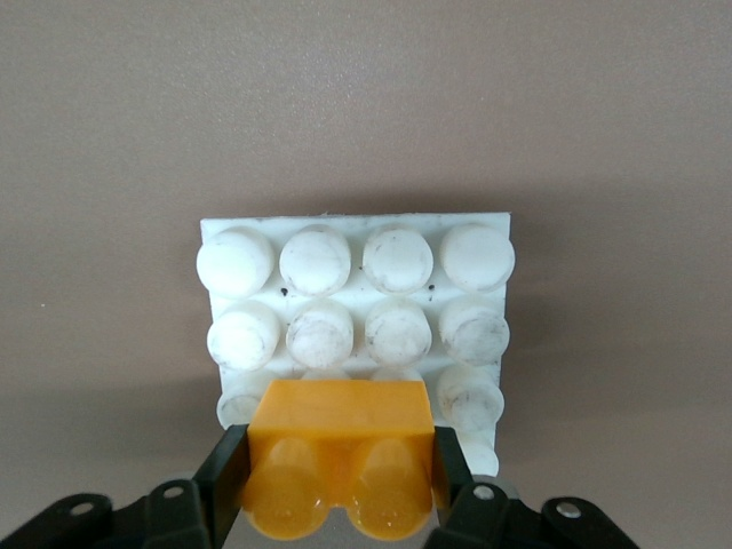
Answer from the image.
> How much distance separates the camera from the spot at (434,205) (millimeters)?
About 189 millimeters.
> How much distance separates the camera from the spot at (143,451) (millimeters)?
About 221 millimeters.
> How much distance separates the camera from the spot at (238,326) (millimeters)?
About 178 millimeters.
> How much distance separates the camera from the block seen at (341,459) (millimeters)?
About 138 millimeters.
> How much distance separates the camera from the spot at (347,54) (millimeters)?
About 171 millimeters.
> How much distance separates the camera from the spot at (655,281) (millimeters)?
About 199 millimeters.
